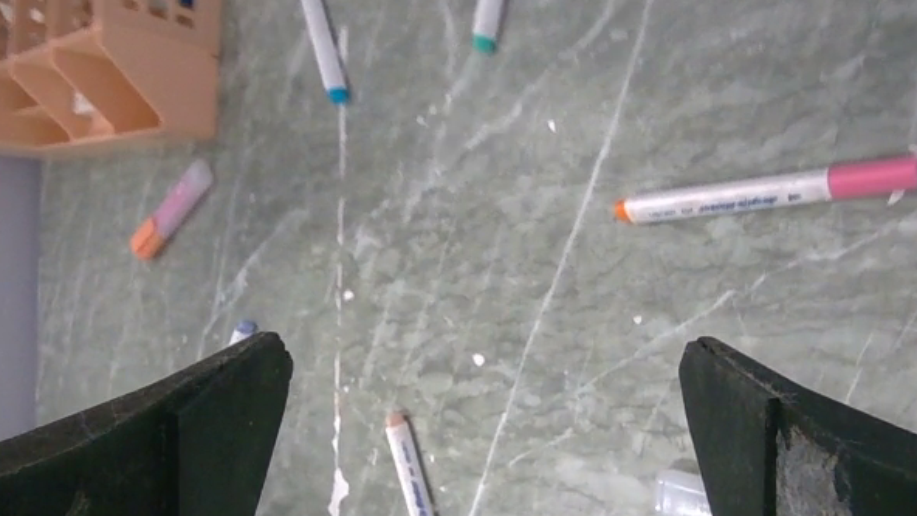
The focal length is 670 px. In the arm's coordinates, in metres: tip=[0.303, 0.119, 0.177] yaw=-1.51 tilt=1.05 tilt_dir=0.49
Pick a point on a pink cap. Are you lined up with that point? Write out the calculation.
Pink cap: at (874, 177)
Where the gripper would land if lowered vertically: (736, 322)
Gap right in the image: about 0.055 m
Gap up in the image: about 0.056 m
Image right, in the arm's axes = (cos(yaw), sin(yaw)) = (cos(-1.51), sin(-1.51)) = (0.061, -0.998)
Image up, in the arm's axes = (-sin(yaw), cos(yaw)) = (0.998, 0.061)
Move = gap right * image right + gap up * image up = 0.055 * (0.061, -0.998) + 0.056 * (0.998, 0.061) = (0.059, -0.051) m
Goal = tip + move = (0.303, 0.119) + (0.059, -0.051) = (0.362, 0.068) m
Length of the move = sqrt(0.059^2 + (-0.051)^2) = 0.078 m
Lined up (within 0.02 m)? 0.078 >= 0.02, so no
